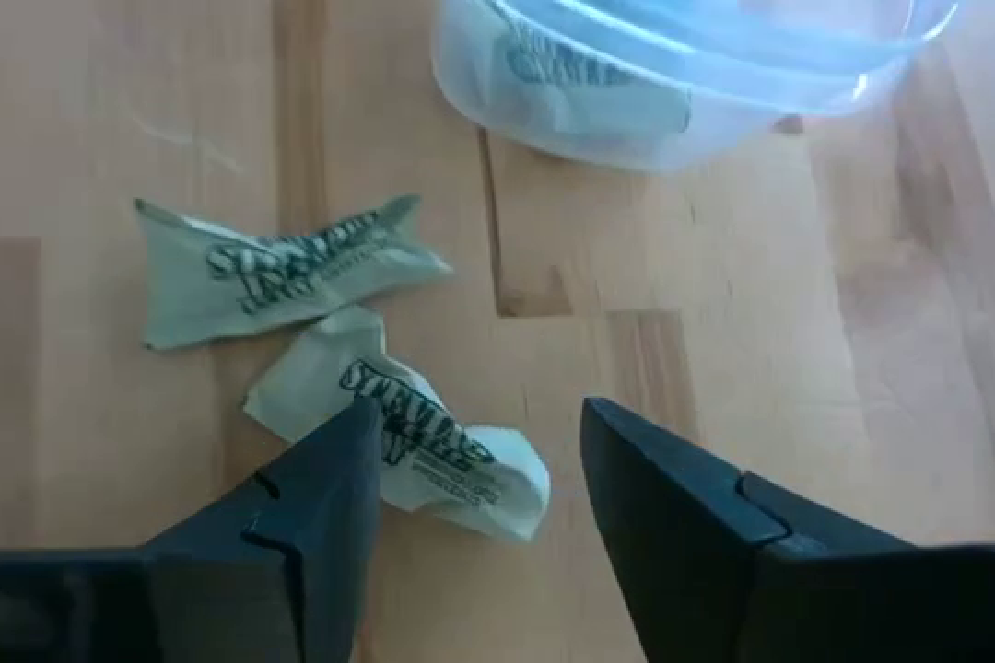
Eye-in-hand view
The distance between the lens and the flatter packet at (465,476) is 11 centimeters.
